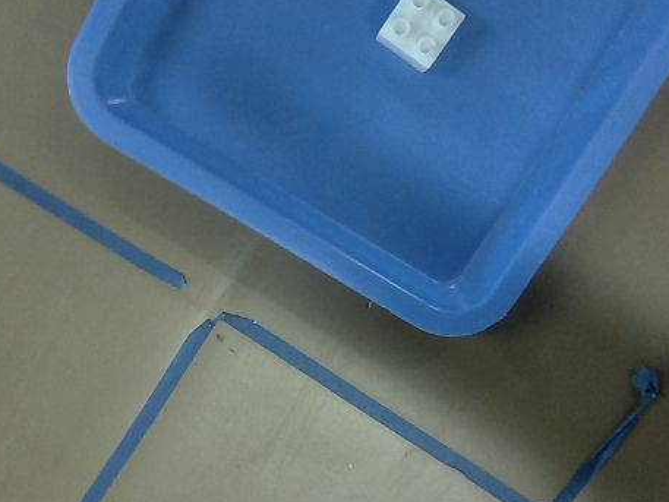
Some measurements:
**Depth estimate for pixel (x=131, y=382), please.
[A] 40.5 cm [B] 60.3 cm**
A

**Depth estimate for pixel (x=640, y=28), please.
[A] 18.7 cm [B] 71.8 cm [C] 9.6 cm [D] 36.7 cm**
D

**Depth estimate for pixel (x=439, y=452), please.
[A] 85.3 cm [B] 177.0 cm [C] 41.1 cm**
C

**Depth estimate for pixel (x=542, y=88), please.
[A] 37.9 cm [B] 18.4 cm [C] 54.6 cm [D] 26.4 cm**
A

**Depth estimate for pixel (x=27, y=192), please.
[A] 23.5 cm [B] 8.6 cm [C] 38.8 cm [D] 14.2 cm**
C

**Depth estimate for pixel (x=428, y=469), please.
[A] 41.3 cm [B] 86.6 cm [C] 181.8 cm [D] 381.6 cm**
A

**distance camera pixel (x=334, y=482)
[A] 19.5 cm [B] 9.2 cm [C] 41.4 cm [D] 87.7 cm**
C

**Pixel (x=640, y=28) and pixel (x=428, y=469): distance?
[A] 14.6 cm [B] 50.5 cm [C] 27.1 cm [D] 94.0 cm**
C

